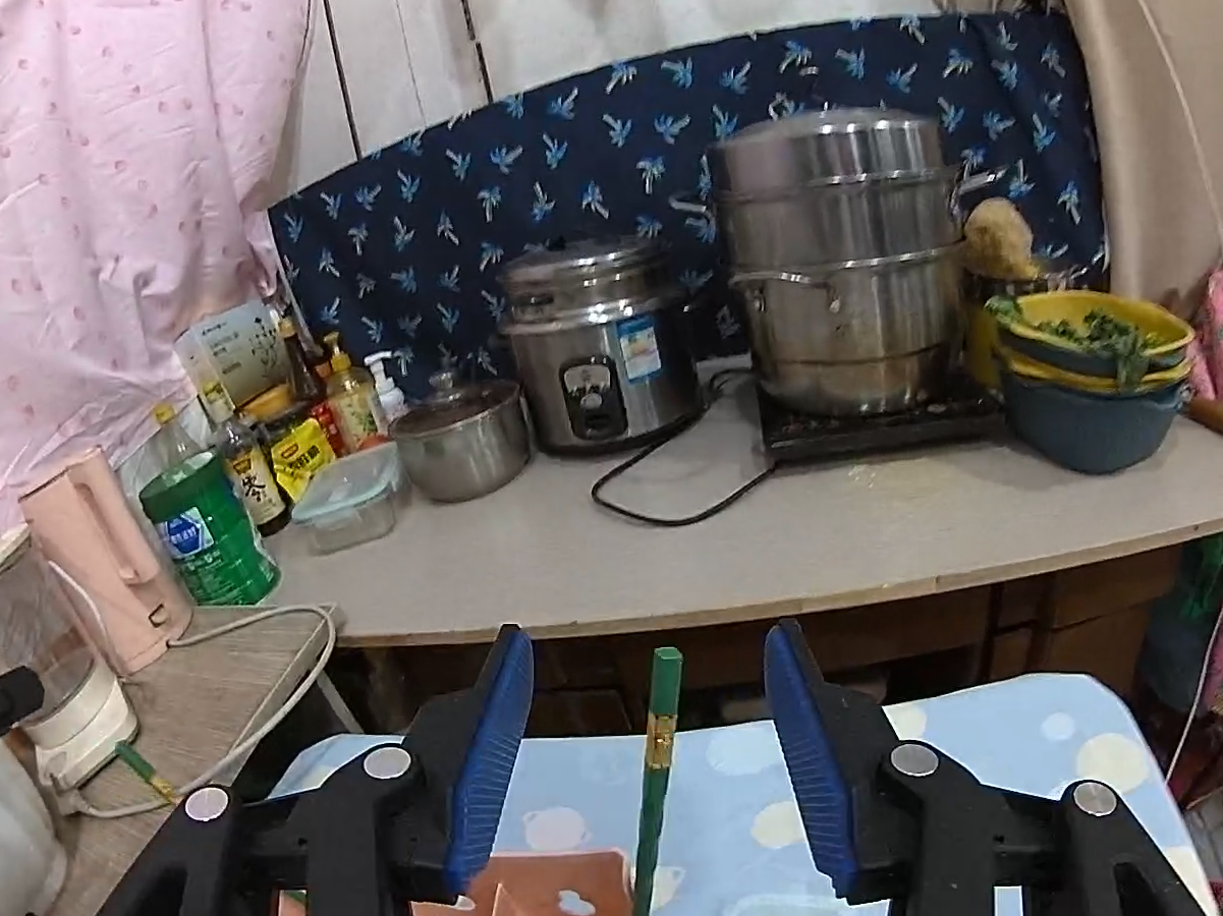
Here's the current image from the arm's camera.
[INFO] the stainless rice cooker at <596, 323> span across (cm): 22
